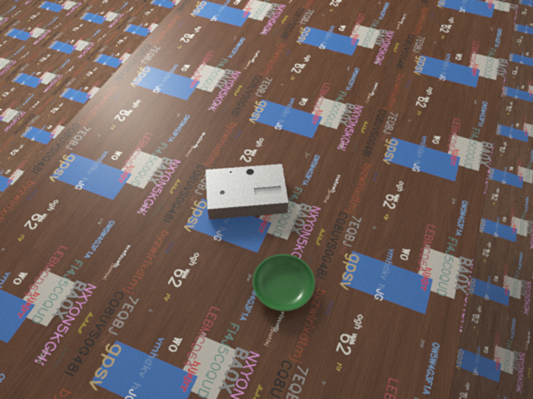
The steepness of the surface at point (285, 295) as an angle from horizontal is 0°.
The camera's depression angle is 55°.
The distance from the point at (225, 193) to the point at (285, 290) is 0.22 metres.
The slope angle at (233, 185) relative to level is 0°.
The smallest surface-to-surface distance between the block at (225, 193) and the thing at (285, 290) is 0.10 metres.
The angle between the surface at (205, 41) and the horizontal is 0°.
